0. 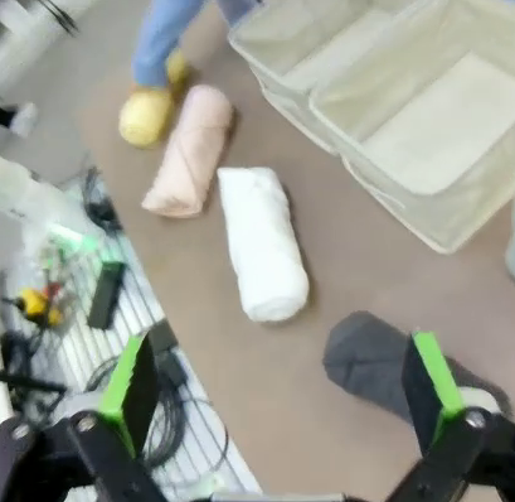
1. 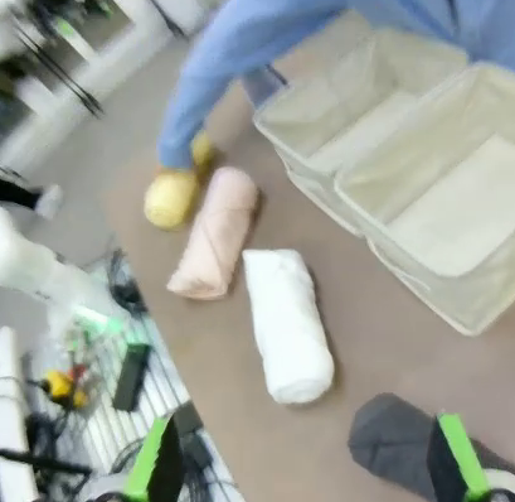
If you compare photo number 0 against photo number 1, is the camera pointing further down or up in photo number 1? Up
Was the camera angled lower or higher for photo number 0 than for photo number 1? Lower
